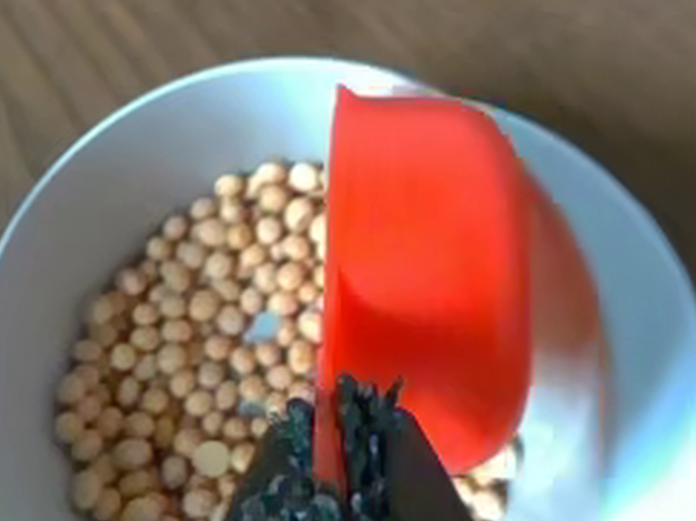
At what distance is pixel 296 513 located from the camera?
0.081 m

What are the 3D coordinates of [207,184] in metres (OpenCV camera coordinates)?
(-0.031, -0.017, 0.205)

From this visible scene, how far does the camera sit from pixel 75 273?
193 mm

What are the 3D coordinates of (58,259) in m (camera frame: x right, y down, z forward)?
(-0.059, -0.001, 0.188)

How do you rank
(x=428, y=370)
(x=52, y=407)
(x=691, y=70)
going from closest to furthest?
(x=428, y=370) → (x=52, y=407) → (x=691, y=70)

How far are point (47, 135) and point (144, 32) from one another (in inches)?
1.69

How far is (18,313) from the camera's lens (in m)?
0.184

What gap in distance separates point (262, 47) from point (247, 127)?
85mm

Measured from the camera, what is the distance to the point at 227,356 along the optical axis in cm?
20.4

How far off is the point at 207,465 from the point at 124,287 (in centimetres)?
4.1

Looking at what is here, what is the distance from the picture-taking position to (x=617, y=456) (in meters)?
0.204

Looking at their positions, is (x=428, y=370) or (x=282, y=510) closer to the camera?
(x=282, y=510)

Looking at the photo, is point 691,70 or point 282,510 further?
point 691,70

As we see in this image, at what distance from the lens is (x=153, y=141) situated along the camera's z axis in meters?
0.189

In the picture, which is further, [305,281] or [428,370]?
[305,281]

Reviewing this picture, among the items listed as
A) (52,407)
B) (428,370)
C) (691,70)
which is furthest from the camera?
(691,70)

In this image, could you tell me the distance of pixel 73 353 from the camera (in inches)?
7.73

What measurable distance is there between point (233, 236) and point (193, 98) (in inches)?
1.44

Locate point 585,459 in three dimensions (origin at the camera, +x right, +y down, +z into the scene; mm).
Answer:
(47, 39, 192)

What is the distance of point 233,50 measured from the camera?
0.272m

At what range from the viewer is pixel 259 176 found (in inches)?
8.16

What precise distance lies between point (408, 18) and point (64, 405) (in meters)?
0.148

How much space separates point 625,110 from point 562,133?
0.019 m
